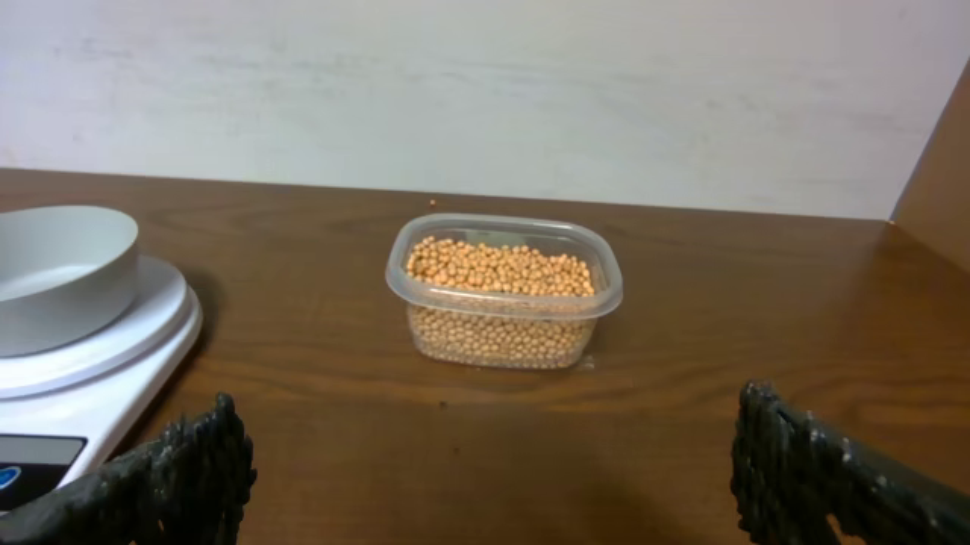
Can you tell me the distance from the gripper's fingers to the scale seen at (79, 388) (m)? Return JSON. Answer: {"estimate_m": 0.300}
Distance from the jaw tips to the bowl seen at (68, 252) along the approach axis (m)? Return JSON. Answer: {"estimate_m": 0.239}
Side of the bowl seen at (68, 252) with respect to the end effector: left or right? Return JSON. Answer: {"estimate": "left"}
